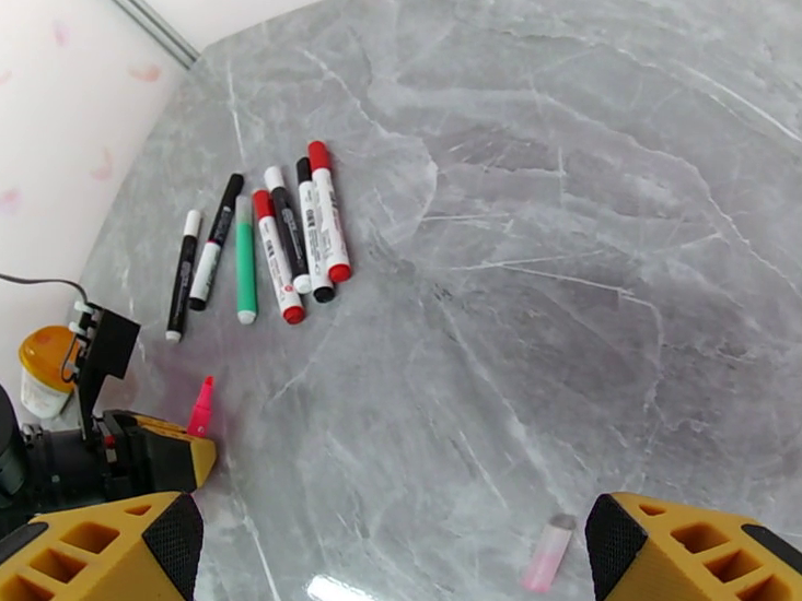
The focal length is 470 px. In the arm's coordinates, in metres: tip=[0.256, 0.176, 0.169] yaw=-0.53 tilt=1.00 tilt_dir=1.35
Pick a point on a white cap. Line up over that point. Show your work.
White cap: at (275, 180)
Where the gripper would land: (531, 508)
Offset right in the image: about -0.191 m
Offset up in the image: about 0.278 m
Image right, in the arm's axes = (cos(yaw), sin(yaw)) = (cos(-0.53), sin(-0.53)) = (0.863, -0.506)
Image up, in the arm's axes = (-sin(yaw), cos(yaw)) = (0.506, 0.863)
Move = offset right * image right + offset up * image up = -0.191 * (0.863, -0.506) + 0.278 * (0.506, 0.863) = (-0.024, 0.337) m
New position = tip + move = (0.256, 0.176) + (-0.024, 0.337) = (0.232, 0.513) m
Distance to move = sqrt((-0.024)^2 + 0.337^2) = 0.338 m
Lined up already (within 0.02 m)? 0.338 >= 0.02, so no
